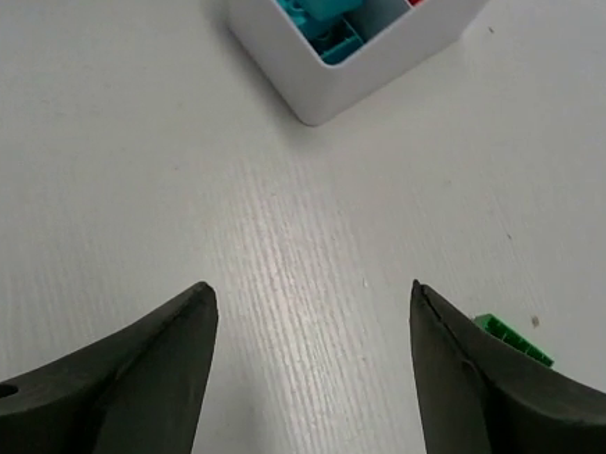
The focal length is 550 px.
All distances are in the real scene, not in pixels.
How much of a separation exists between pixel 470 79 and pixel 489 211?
0.095 meters

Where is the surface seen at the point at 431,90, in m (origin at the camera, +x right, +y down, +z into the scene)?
(0.087, -0.092, 0.364)

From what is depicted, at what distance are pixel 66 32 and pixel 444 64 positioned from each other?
0.242 metres

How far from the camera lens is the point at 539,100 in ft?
1.235

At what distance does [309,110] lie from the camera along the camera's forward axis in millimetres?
324

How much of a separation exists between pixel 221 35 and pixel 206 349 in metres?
0.260

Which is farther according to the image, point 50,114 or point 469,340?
point 50,114

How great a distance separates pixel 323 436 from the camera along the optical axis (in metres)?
0.295

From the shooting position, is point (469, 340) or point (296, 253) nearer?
point (469, 340)

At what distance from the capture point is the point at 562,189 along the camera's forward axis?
0.360 metres

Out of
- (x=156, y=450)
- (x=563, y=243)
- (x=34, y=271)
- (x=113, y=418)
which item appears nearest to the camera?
(x=113, y=418)

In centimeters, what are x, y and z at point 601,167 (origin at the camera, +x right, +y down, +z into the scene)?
(21.0, -4.2, 37.0)

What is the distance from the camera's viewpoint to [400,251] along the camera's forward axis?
0.331m

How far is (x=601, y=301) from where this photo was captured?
1.126 feet

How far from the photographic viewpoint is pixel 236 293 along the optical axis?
309 mm

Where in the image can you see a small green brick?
(514,339)

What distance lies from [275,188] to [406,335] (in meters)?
0.117

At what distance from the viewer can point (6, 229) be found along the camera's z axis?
299 mm
